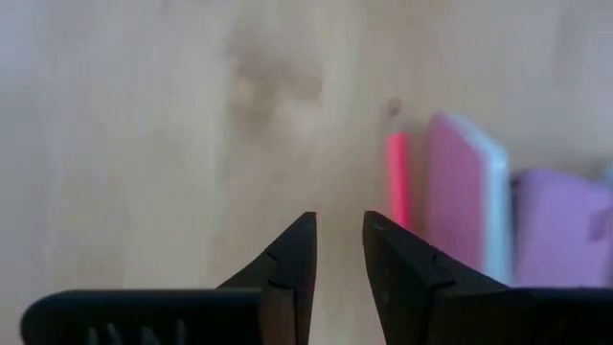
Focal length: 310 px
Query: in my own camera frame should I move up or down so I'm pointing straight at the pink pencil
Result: Camera frame says up.
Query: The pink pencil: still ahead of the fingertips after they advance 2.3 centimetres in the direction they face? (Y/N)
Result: Y
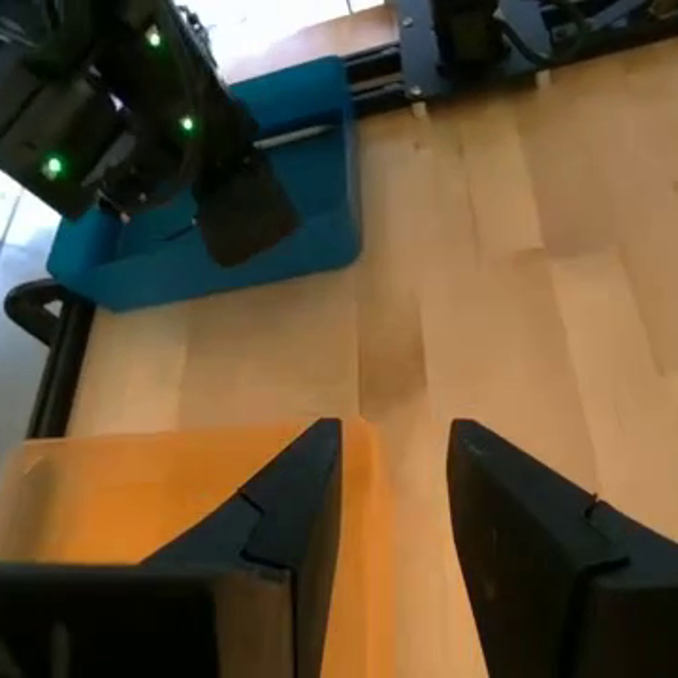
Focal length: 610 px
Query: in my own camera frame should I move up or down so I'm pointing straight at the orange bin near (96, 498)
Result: Camera frame says down.
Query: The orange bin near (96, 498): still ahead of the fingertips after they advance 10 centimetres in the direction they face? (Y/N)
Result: Y
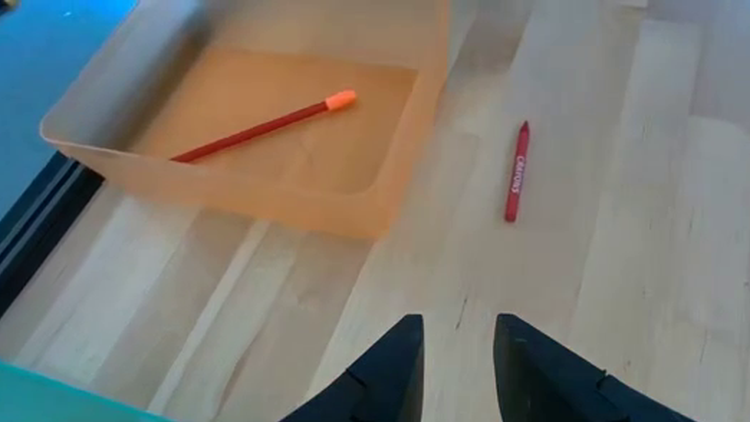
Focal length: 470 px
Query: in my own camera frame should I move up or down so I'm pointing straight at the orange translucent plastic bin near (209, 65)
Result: Camera frame says up.
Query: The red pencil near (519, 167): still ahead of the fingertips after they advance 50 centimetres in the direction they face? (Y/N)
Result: N
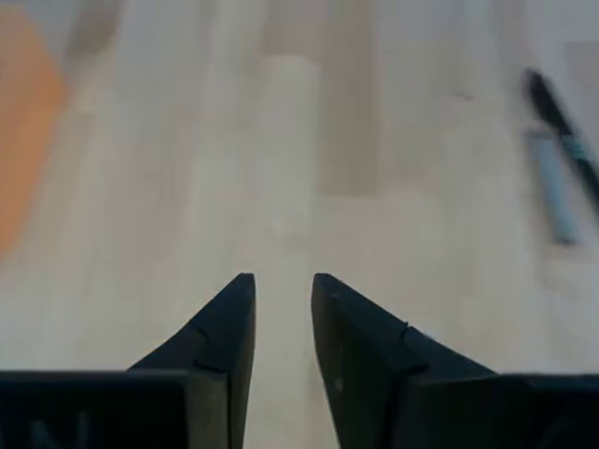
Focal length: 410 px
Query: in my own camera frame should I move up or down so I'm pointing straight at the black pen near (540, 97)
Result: Camera frame says up.
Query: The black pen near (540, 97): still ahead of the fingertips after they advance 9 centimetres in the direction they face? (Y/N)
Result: Y
